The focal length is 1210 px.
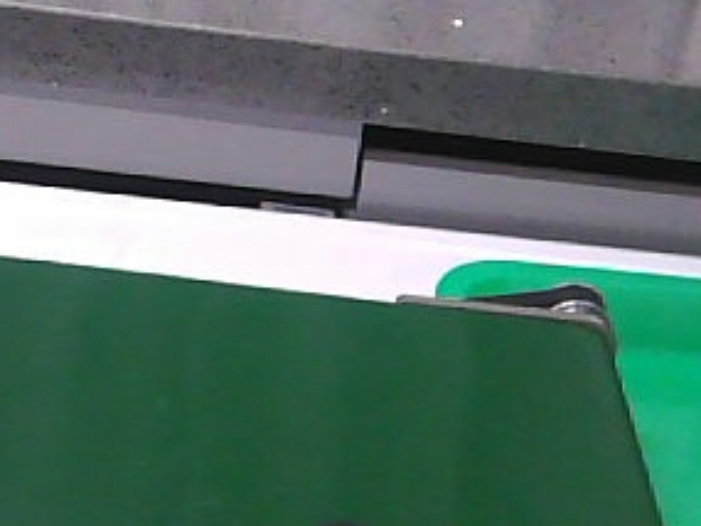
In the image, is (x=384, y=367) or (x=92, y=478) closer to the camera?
(x=92, y=478)

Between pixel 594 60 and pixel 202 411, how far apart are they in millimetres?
313

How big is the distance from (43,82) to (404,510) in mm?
332

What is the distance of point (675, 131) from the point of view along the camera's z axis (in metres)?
0.592

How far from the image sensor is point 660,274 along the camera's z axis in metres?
0.552

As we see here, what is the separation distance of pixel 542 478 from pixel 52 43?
33.4 centimetres

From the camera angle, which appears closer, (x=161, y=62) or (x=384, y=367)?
(x=384, y=367)

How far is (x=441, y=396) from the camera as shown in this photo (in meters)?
0.388

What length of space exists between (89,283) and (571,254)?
0.283 metres

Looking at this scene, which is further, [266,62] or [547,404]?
[266,62]

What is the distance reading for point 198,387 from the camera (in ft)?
1.238

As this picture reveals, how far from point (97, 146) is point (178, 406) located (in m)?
0.269

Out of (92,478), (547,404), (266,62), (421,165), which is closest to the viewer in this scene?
(92,478)

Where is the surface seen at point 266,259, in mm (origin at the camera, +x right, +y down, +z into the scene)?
(-40, -2, 582)

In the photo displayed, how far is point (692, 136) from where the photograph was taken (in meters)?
0.594

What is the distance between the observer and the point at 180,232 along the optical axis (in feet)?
1.943

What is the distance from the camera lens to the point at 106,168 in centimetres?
61.3

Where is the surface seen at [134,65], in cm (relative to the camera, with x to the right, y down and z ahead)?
(-10.3, -9.4, 57.7)

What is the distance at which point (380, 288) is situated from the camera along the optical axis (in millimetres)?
569

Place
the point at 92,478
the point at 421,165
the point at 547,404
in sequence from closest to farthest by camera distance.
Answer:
the point at 92,478, the point at 547,404, the point at 421,165

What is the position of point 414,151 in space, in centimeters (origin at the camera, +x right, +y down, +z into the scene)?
(3.2, -5.6, 61.4)

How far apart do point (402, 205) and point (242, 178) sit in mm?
84

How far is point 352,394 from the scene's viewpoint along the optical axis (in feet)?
1.260
